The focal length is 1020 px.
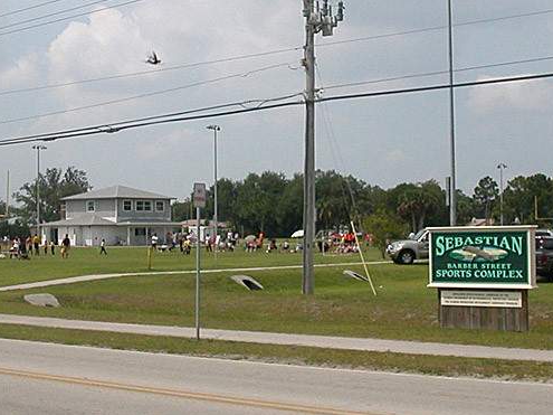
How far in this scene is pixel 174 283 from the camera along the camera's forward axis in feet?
120

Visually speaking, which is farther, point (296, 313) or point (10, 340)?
point (296, 313)

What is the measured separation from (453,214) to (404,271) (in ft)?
10.6

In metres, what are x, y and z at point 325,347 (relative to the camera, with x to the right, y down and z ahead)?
(0.90, 2.55, 18.64)

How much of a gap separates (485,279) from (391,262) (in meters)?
29.0

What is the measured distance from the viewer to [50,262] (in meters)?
54.4

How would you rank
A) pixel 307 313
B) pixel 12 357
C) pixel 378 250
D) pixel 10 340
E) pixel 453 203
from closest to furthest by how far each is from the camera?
1. pixel 12 357
2. pixel 10 340
3. pixel 307 313
4. pixel 453 203
5. pixel 378 250

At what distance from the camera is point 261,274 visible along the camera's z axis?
41.5 metres

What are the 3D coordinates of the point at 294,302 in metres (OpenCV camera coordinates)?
(0.49, 2.64, 28.31)

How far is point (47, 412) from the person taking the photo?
11246 millimetres

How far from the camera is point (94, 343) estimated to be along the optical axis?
62.8 feet

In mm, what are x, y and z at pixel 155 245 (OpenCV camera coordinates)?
(-9072, 2855, 76395)

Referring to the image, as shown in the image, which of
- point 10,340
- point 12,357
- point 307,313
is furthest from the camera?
point 307,313

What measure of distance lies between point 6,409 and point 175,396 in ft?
6.80

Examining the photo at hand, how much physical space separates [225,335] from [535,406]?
34.8ft

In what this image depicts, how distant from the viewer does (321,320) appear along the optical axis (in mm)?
26290

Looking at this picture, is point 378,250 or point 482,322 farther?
point 378,250

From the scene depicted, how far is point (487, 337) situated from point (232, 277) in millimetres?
18917

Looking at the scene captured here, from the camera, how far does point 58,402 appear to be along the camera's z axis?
1194cm

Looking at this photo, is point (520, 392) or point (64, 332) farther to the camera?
point (64, 332)

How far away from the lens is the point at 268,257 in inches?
2393

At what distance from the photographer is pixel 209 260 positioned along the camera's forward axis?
56871mm

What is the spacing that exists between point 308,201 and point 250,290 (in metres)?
7.68
